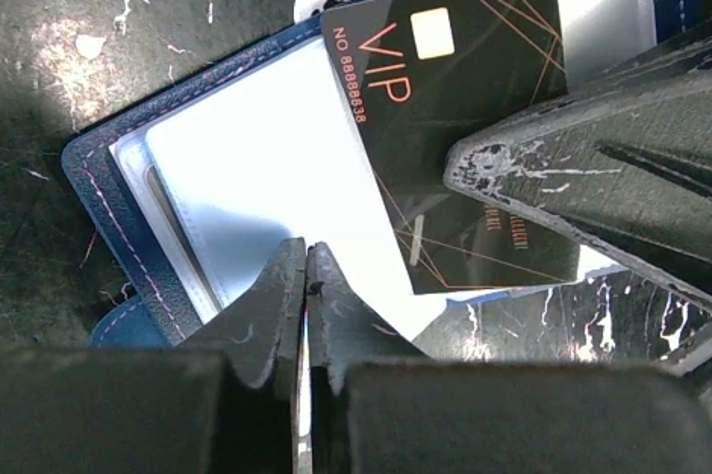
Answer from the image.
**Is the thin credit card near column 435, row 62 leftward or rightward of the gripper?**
Right.

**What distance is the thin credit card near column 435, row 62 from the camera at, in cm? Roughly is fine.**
14 cm.

